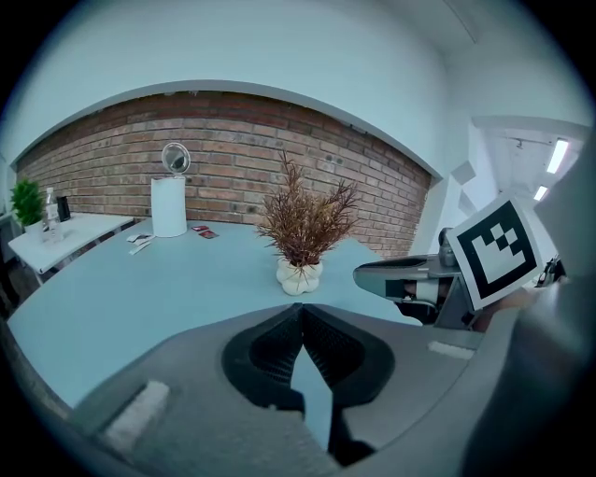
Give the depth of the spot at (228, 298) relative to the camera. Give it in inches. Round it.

Approximately 10 in.

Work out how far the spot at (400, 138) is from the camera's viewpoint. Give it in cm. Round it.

63 cm from the camera.

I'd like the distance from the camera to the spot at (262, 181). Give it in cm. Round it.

67 cm from the camera.

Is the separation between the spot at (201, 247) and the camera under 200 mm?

no

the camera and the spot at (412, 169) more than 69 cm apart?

yes

